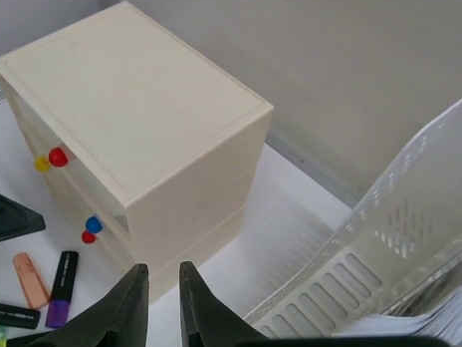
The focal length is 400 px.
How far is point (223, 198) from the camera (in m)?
0.419
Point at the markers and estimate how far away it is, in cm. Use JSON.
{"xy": [32, 297], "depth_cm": 49.7}
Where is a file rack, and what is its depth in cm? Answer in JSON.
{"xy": [415, 217], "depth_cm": 42.8}
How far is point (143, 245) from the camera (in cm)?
36.6
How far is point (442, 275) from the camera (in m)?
0.333
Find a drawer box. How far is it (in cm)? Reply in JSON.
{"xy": [136, 108], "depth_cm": 35.3}
